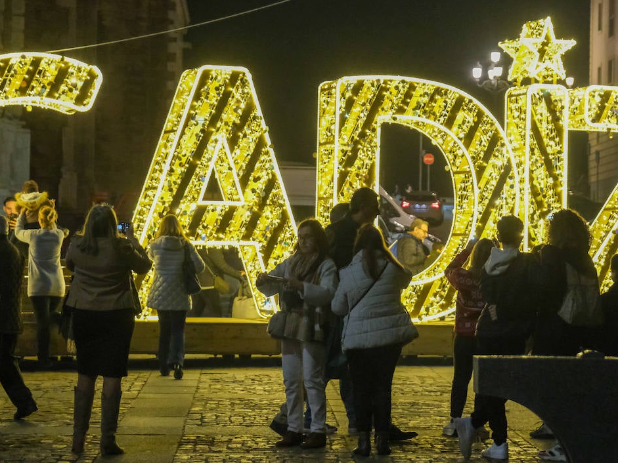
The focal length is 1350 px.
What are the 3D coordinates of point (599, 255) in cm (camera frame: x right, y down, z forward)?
(320, 26, 1479)

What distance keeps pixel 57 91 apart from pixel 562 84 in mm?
5750

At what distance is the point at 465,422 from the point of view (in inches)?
332

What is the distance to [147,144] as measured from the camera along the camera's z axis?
51.4 m

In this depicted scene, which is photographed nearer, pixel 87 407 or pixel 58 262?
pixel 87 407

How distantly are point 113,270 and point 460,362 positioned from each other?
104 inches

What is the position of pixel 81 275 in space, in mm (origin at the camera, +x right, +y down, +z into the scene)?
(-1504, 293, 9034)

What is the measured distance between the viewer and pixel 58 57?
13576mm

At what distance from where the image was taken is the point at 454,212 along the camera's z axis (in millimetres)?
14688

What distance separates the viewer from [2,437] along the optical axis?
31.6ft

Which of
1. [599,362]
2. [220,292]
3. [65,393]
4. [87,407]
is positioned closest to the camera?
[599,362]

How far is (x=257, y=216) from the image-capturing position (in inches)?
559

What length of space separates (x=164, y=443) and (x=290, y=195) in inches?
851

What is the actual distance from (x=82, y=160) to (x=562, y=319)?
3271 centimetres

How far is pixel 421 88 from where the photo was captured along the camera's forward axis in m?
14.2

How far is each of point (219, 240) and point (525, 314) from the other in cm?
566

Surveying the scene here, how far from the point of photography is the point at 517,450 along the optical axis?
927cm

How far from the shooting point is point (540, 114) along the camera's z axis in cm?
1436

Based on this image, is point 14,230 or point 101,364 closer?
point 101,364

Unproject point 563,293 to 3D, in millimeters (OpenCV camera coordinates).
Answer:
(1695, 413, 8947)

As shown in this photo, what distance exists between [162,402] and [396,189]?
45081mm

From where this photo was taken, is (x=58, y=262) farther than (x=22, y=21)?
No

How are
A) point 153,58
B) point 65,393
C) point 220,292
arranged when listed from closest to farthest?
point 65,393 < point 220,292 < point 153,58
